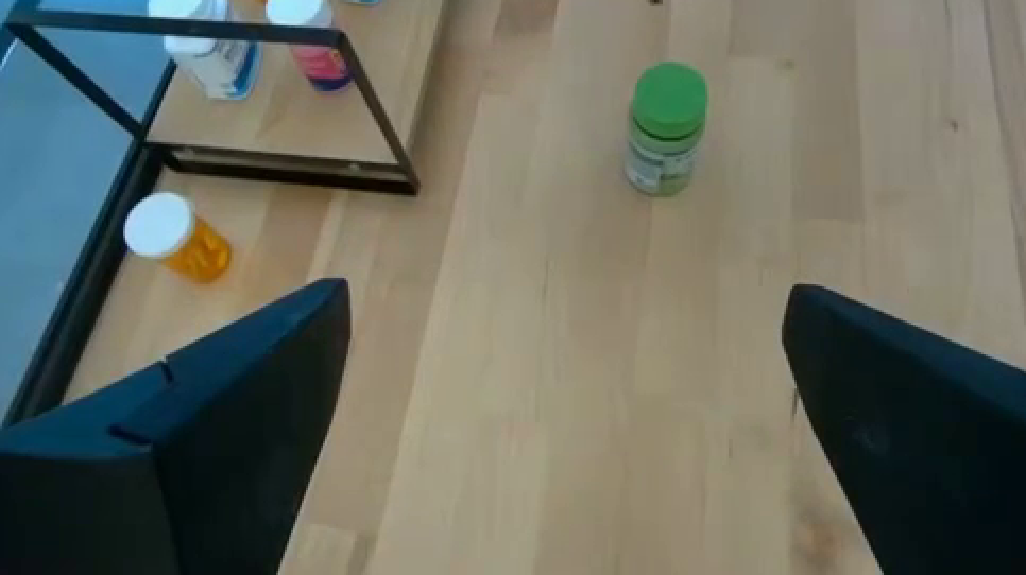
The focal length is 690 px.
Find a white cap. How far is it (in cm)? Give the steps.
Pixel: (158, 225)
Opposite edges: (126, 225), (194, 225)
Span in pixels = 194 − 126 = 68 px
Actual span ≈ 4.6 cm
Depth = focal length × actual span / span in pixels = 690 × 4.6 / 68 = 46.7 cm
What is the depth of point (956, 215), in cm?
45.8
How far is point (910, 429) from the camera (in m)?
0.08
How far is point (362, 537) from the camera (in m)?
0.41
